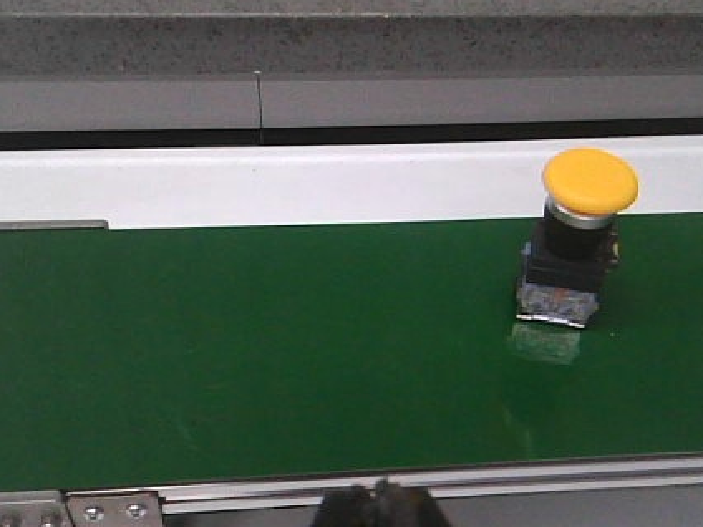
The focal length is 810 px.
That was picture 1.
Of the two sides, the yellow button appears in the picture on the right.
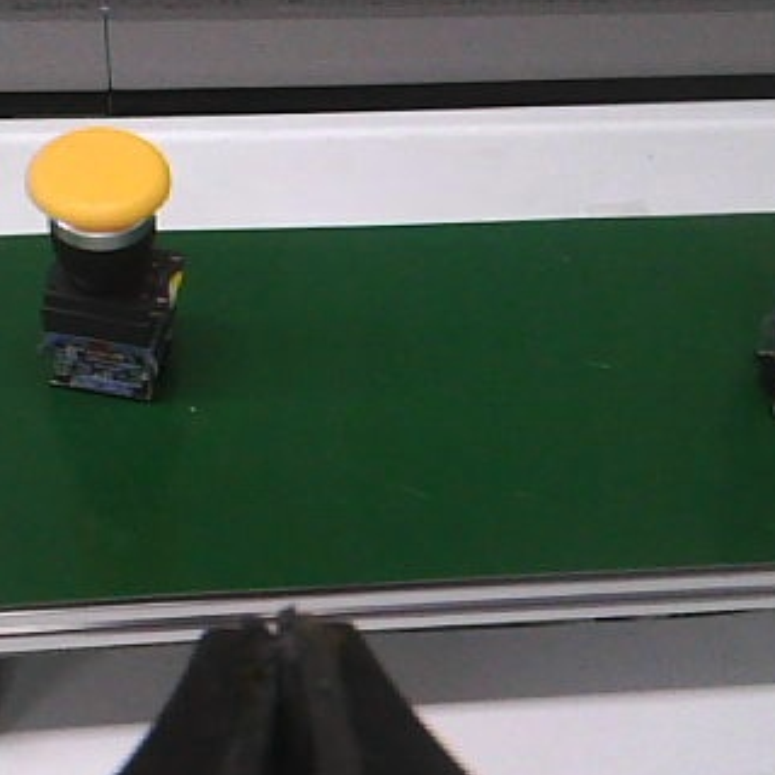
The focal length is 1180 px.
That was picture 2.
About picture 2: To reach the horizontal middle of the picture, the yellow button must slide right.
